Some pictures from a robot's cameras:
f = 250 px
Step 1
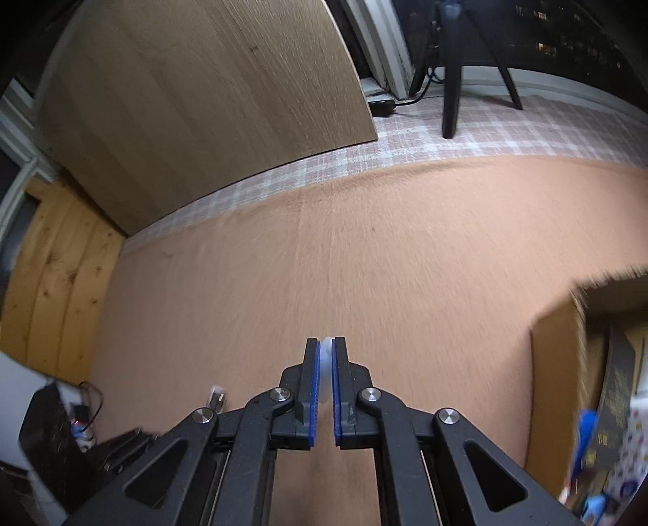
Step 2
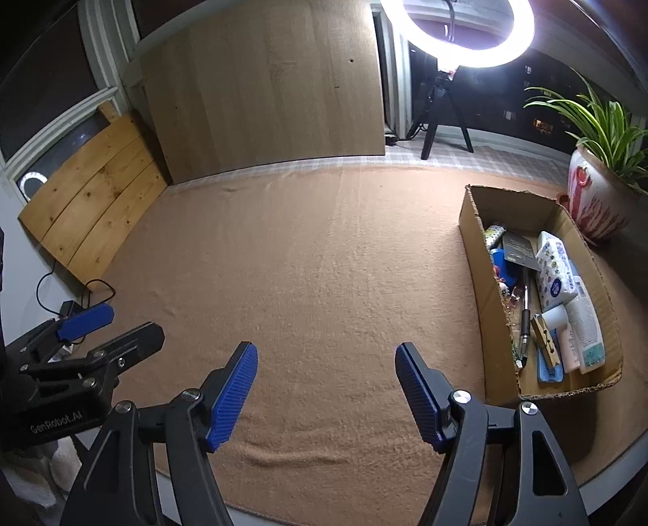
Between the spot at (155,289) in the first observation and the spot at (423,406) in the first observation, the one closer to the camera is the spot at (423,406) in the first observation.
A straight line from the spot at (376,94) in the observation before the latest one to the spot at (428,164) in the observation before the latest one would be 0.18 m long.
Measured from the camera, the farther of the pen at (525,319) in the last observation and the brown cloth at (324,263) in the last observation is the brown cloth.
